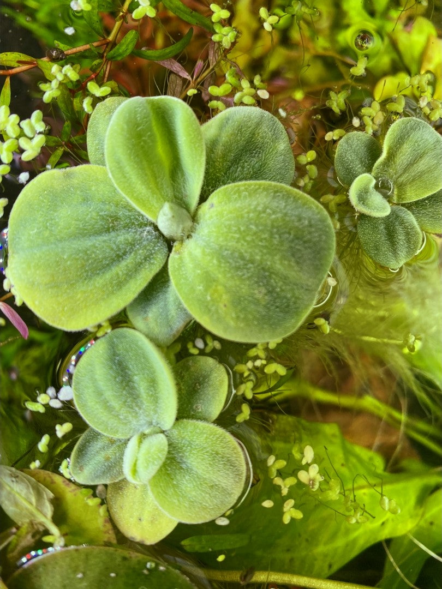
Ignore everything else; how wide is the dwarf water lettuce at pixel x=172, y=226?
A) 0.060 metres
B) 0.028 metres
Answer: A) 0.060 metres
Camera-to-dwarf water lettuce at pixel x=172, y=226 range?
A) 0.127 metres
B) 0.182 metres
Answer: A) 0.127 metres
